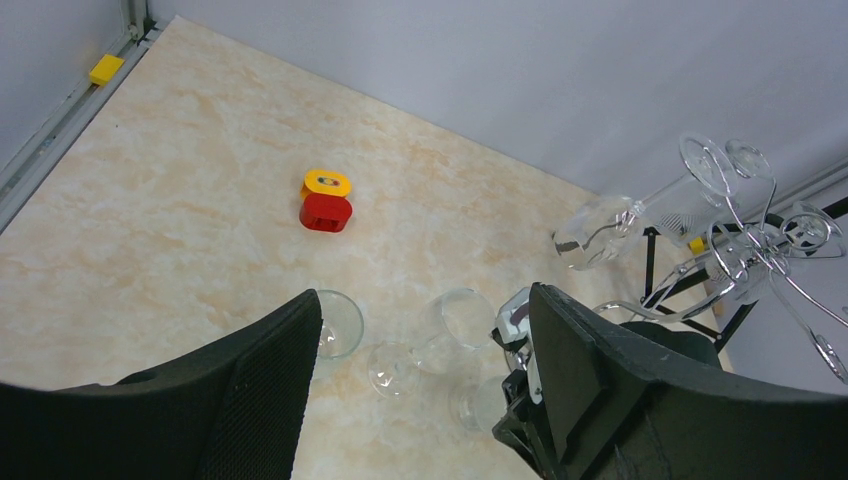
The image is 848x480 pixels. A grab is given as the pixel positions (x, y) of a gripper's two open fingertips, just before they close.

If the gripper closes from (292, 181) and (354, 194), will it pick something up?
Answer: Yes

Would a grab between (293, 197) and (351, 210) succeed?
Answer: Yes

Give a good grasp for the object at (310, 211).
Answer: [[298, 184], [345, 229]]

